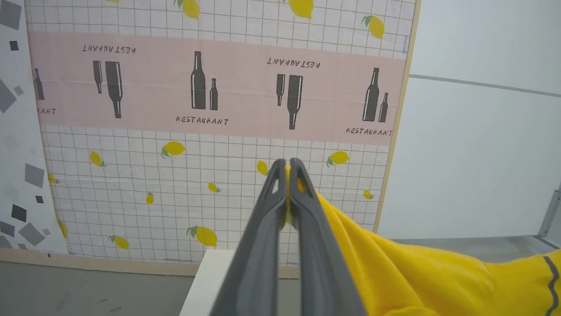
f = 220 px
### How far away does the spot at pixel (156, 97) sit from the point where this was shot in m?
0.689 m.

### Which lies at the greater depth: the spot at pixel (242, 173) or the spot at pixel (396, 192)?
The spot at pixel (396, 192).

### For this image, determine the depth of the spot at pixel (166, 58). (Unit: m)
0.659 m.

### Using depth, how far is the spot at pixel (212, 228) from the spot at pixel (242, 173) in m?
0.259 m.

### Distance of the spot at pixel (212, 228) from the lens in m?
0.827 m.

